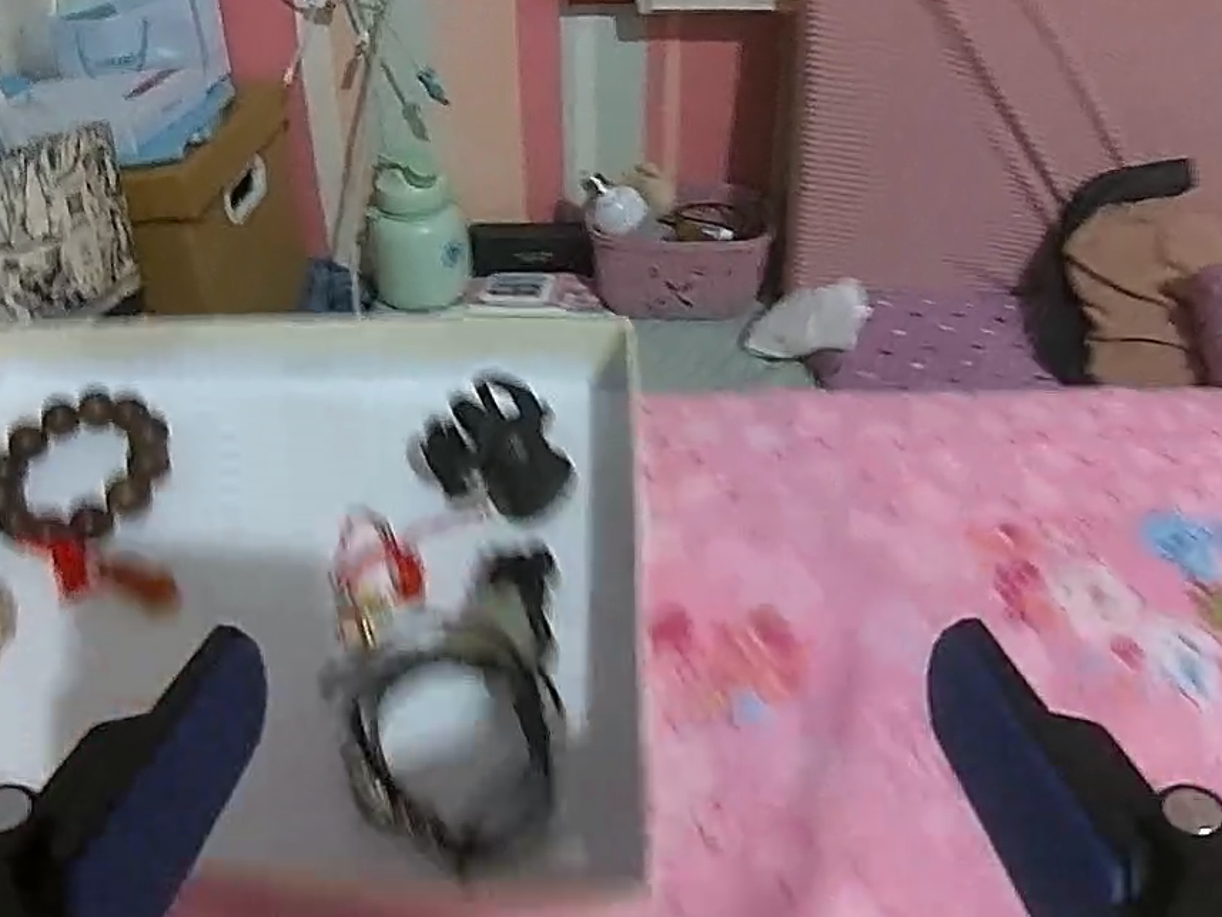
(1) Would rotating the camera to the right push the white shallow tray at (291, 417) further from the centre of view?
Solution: yes
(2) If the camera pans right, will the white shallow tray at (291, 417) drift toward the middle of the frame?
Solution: no
